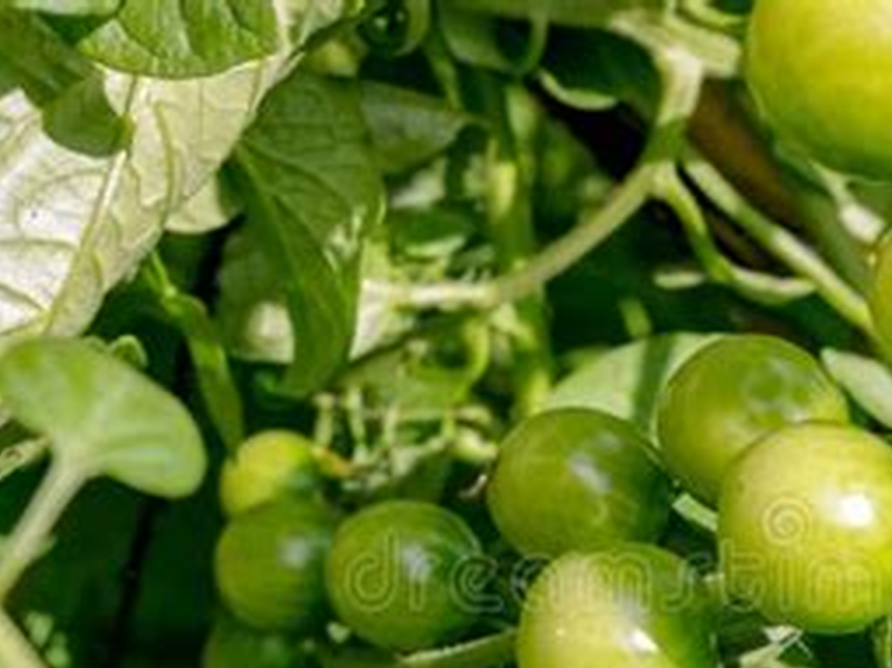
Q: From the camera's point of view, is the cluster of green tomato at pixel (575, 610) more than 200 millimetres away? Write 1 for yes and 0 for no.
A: 1
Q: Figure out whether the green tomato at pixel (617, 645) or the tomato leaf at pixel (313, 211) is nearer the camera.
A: the green tomato
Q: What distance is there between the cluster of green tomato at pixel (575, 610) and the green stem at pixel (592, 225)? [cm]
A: 12.1 centimetres
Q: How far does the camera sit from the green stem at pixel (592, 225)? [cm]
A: 59.0 centimetres
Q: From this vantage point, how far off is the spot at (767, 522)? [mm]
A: 471 millimetres
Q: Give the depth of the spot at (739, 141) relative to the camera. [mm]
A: 632 millimetres
